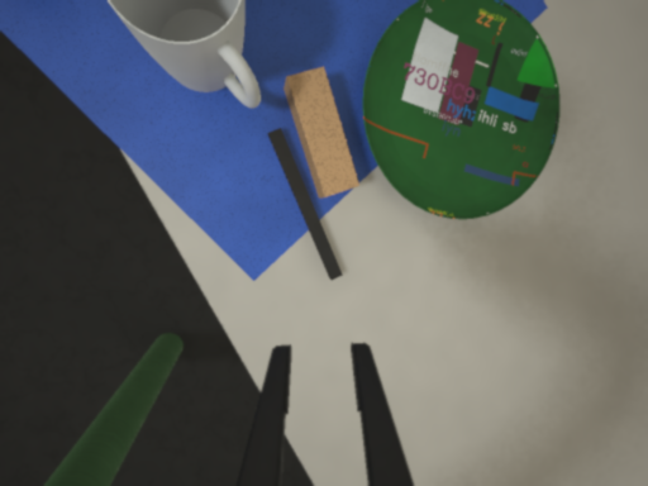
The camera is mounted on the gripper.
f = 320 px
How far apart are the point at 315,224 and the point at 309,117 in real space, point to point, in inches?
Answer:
4
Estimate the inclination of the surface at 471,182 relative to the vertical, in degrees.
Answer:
88
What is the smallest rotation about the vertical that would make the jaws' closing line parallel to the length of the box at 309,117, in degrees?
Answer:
73
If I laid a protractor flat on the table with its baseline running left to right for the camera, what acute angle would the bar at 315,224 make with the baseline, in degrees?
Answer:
67
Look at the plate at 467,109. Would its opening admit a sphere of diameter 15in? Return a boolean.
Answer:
False
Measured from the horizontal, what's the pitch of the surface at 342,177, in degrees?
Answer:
0
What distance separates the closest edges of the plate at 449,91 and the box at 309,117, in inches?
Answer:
1
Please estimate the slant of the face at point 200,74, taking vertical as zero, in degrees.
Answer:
4
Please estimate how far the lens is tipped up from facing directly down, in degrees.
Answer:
13
